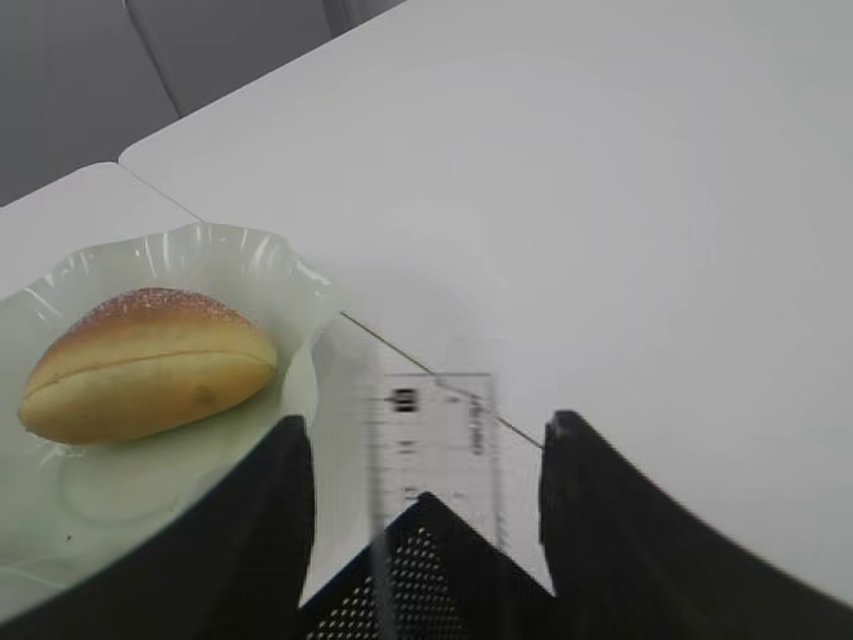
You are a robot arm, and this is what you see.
[INFO] distance, fingertips to the holder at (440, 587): 6.5 cm
[INFO] end effector to the bread axial: 16.3 cm
[INFO] the bread horizontal side vs hand: left
